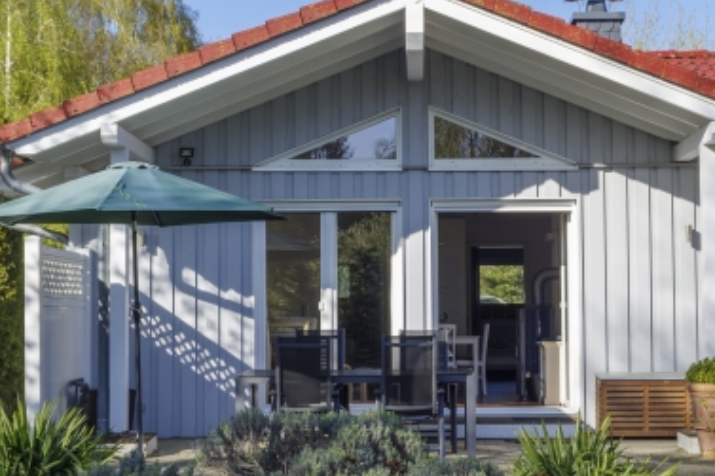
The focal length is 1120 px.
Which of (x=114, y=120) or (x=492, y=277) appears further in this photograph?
(x=492, y=277)

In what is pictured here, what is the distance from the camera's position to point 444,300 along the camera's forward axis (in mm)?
16769

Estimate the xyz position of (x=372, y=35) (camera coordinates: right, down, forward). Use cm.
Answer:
(13, -173, 949)

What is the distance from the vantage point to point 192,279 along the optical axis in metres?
10.2

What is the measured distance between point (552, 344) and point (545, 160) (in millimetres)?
2373

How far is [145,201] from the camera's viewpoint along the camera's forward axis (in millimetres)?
6859

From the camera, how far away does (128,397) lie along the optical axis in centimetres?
973

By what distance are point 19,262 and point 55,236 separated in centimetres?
208

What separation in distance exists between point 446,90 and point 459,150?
571 millimetres

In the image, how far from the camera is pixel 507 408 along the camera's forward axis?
10.4m

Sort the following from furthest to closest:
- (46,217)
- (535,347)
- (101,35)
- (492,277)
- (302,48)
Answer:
(101,35)
(492,277)
(535,347)
(302,48)
(46,217)

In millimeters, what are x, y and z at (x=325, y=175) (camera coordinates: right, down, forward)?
(-289, -570, 10199)

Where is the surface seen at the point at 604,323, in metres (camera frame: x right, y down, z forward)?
(2.27, 0.79, 10.14)

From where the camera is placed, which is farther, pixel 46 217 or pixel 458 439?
pixel 458 439

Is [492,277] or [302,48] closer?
[302,48]

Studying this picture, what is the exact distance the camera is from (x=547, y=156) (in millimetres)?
10169

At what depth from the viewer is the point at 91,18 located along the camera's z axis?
28031mm

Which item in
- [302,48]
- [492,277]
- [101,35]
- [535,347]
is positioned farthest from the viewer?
[101,35]

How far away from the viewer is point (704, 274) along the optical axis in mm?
9214

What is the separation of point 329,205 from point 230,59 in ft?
6.13

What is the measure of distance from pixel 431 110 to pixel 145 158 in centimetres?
258

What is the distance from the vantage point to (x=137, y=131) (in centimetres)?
964

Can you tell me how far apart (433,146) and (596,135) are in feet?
4.97
